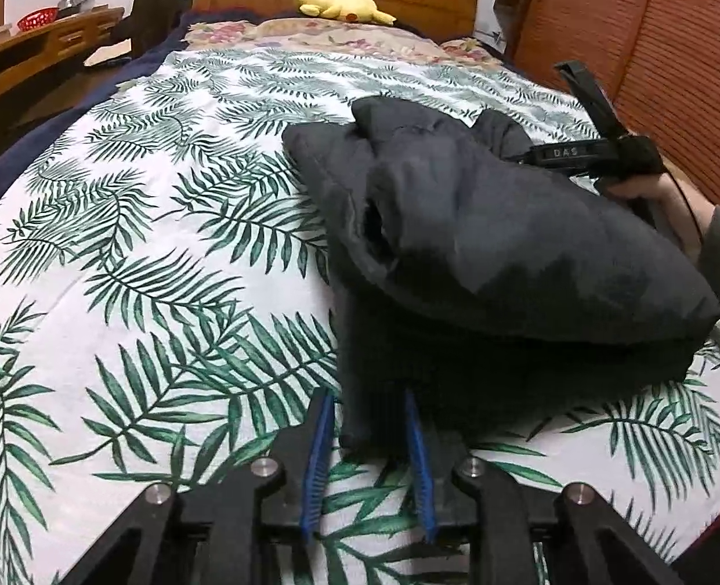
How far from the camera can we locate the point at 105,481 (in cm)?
9.5

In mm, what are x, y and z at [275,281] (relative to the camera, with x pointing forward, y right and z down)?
(204, -49, -7)

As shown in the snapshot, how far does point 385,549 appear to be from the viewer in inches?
3.67

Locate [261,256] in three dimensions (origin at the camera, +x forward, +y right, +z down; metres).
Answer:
(0.221, -0.062, -0.023)

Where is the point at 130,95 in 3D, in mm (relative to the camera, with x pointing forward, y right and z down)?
(472, -415, -360)

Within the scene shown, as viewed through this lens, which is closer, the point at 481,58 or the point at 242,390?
the point at 242,390

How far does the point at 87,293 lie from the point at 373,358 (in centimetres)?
17.4

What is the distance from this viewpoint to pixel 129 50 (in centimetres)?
93.7

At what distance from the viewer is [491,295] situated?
0.304 ft

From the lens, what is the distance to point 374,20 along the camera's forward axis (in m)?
1.302

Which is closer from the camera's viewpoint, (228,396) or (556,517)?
(556,517)

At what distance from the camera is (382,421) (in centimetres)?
12.2

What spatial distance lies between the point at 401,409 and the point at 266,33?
1.477 metres

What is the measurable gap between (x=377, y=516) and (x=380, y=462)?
0.021 meters

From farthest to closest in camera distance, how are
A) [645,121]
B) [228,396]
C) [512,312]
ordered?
[645,121], [228,396], [512,312]

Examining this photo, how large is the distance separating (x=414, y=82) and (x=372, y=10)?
102.7cm

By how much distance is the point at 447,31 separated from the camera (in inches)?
59.09

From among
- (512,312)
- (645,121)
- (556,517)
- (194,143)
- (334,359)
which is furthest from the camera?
(645,121)

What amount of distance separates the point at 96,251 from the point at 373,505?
9.26 inches

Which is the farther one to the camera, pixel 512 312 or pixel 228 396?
pixel 228 396

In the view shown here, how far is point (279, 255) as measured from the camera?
22.4 cm

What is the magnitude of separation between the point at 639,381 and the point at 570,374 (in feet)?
0.219

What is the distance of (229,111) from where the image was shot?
0.411 metres
